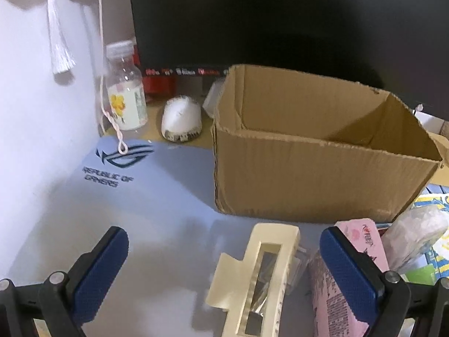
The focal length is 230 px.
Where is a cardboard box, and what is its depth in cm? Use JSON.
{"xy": [310, 148], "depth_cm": 15.2}
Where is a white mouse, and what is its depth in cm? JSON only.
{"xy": [181, 118], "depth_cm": 32.2}
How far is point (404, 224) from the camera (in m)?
0.12
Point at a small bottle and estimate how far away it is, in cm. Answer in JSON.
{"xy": [124, 83], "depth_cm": 28.4}
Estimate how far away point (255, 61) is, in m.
0.27
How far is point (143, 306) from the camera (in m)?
0.16
